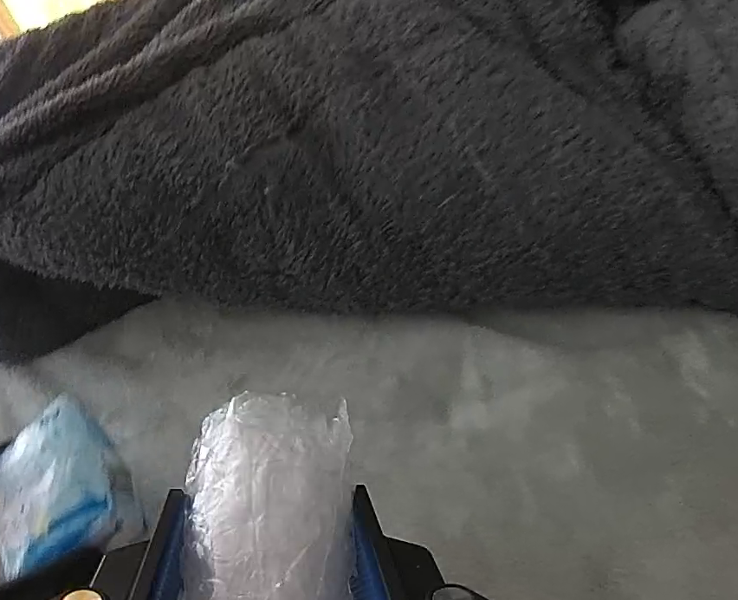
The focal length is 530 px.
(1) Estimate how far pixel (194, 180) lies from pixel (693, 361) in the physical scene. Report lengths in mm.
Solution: Straight line: 225 mm.
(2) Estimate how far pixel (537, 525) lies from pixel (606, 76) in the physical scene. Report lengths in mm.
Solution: Straight line: 214 mm.
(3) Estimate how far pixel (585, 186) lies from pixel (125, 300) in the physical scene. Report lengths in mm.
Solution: Straight line: 270 mm.
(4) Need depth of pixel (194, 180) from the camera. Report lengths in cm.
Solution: Pixel (194, 180) sits about 22.2 cm away.
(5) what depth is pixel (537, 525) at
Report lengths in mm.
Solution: Approximately 151 mm.
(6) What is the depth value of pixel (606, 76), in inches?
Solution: 9.3 in or so.
